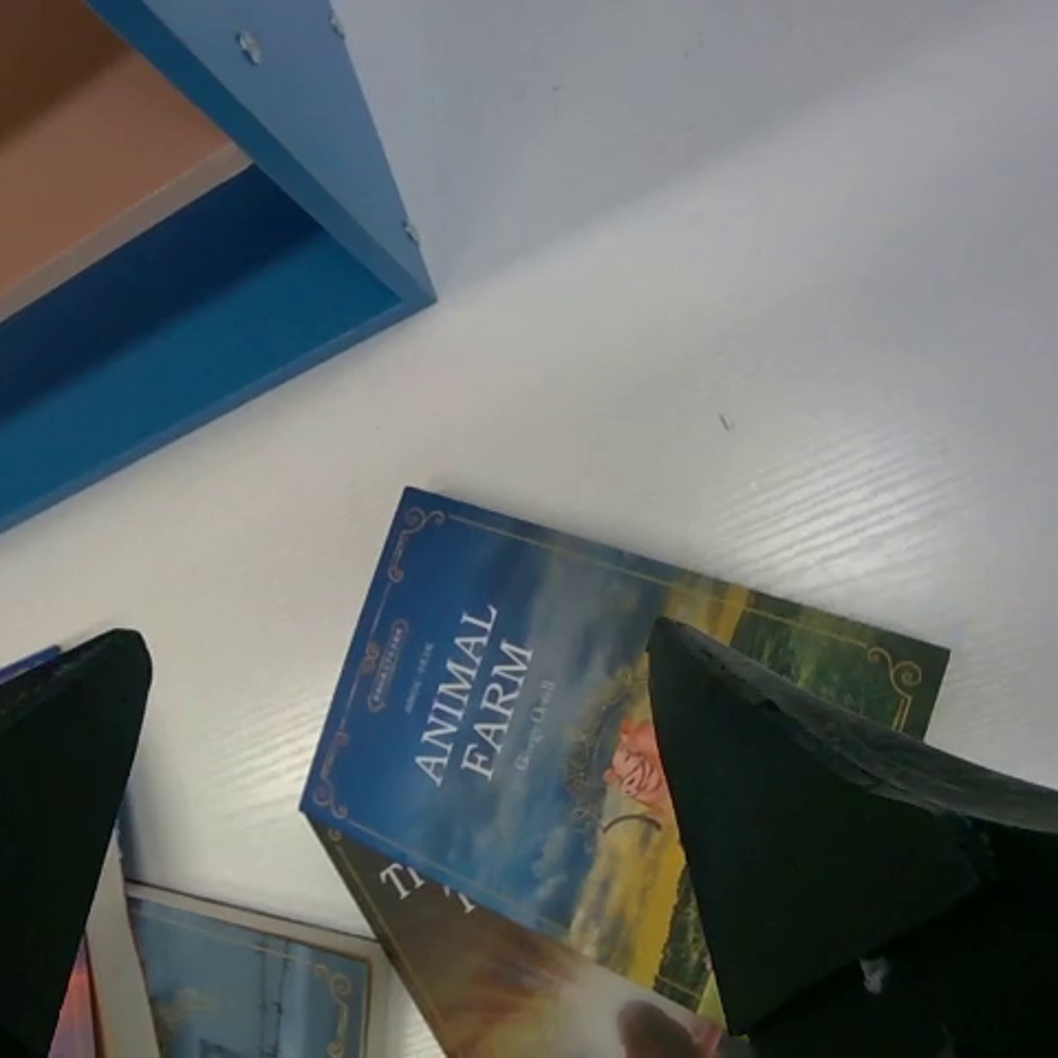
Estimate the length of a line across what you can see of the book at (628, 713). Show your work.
Real size ≈ 14.4 cm
Edge pixels: (553, 940), (677, 570)
Apparent size = √((677 − 553)² + (940 − 570)²) = 390 px
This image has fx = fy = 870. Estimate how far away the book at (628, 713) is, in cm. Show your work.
Distance = focal length × real size / apparent size = 870 × 14.4 / 390 = 32.1 cm
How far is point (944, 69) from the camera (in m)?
0.329
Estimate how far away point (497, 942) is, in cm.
33.5
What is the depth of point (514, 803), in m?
0.331
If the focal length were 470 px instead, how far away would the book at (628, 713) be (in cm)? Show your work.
Distance = focal length × real size / apparent size = 470 × 14.4 / 390 = 17.4 cm
